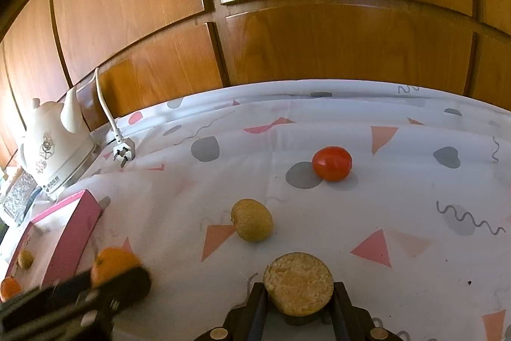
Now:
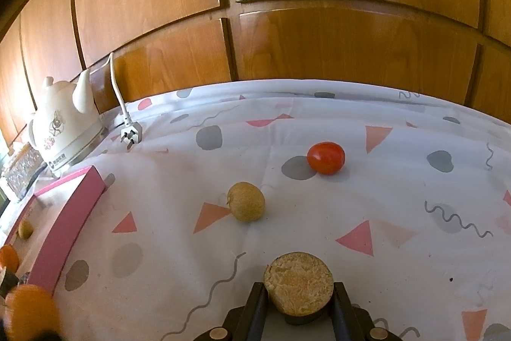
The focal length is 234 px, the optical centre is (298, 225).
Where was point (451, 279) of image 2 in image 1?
[469, 283]
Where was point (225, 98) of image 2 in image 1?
[218, 105]
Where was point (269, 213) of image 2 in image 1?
[277, 228]
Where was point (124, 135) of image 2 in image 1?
[117, 152]
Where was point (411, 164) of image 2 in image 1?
[418, 163]
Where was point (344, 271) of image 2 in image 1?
[362, 286]
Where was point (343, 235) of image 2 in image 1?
[357, 246]
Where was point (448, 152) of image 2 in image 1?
[454, 148]
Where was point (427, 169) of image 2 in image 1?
[435, 168]
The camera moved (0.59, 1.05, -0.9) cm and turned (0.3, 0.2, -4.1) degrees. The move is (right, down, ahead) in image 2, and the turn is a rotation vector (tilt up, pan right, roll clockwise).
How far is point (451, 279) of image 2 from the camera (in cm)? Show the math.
Same point in image 1: (469, 283)
Lens distortion: too large to triangulate
Depth ≈ 12.2 cm
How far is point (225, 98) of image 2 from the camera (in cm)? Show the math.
Same point in image 1: (218, 105)
Lens distortion: too large to triangulate
Depth ≈ 30.7 cm
